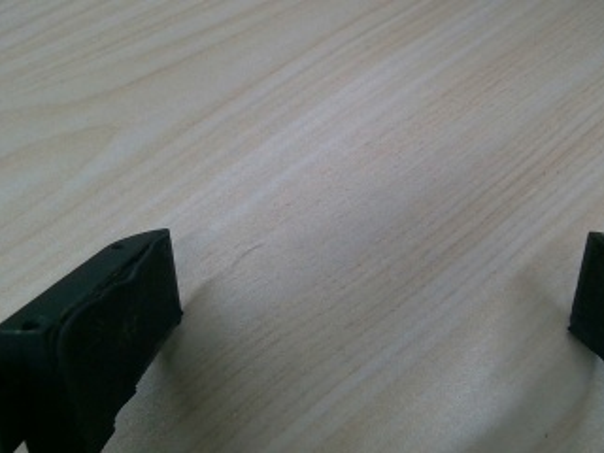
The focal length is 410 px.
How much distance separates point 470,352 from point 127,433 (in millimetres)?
78

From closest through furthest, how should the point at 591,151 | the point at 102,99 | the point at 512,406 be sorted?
the point at 512,406, the point at 591,151, the point at 102,99

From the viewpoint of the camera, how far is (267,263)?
10.4cm

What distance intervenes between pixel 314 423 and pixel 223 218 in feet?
0.182

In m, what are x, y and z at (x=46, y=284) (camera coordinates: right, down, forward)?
(-0.063, 0.014, 0.106)

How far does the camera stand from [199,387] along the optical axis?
0.306ft

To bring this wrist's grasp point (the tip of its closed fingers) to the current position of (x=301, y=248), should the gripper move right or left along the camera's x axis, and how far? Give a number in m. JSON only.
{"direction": "left", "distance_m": 0.020}

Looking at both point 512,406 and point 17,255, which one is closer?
point 512,406

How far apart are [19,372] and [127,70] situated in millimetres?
107

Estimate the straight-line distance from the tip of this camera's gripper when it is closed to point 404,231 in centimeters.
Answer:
1.1

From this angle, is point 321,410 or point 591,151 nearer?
point 321,410

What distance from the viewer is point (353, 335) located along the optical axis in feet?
0.312

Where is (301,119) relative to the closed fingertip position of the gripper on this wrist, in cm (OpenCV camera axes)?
(-2.0, -3.8, 1.2)

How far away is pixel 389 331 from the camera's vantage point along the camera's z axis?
0.094 meters

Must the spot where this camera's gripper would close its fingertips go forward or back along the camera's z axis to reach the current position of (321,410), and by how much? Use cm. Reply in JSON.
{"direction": "back", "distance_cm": 2.2}

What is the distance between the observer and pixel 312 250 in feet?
0.345

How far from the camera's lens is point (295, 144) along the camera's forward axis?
0.392ft

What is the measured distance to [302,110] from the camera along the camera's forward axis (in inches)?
4.91

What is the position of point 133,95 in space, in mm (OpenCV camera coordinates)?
(-53, -41, 132)

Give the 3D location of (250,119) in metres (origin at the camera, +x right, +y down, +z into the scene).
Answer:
(-0.015, -0.032, 0.125)

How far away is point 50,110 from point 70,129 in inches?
0.44

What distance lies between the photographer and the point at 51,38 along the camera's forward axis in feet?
0.481

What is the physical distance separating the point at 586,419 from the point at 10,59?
0.195 metres

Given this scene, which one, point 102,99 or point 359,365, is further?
point 102,99

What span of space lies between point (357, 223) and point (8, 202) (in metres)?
0.096

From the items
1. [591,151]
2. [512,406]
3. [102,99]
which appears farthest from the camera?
[102,99]

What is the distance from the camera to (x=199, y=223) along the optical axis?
0.111 metres
